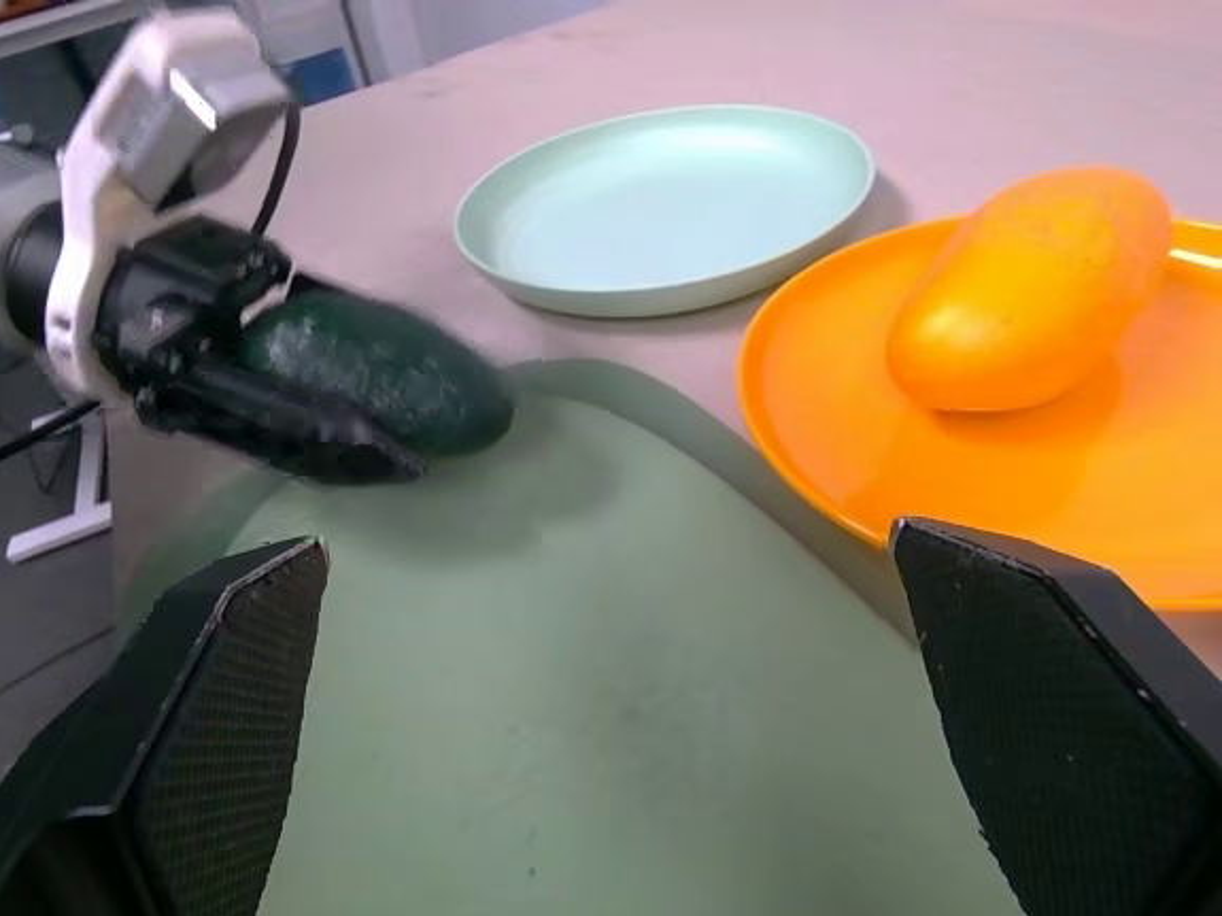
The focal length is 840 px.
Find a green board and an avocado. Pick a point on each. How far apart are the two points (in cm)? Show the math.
Green board: at (623, 774), depth ≈ 19.9 cm
Avocado: at (368, 351), depth ≈ 24.8 cm
Offset across the image ≈ 13.0 cm
Depth offset = 24.8 - 19.9 = 4.9 cm
Straight-line distance = sqrt(offset across the image^2 + depth offset^2) = sqrt(13.0^2 + 4.9^2) = 13.9 cm
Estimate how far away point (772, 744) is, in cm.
19.7
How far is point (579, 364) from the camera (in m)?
0.324
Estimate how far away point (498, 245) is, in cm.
41.4
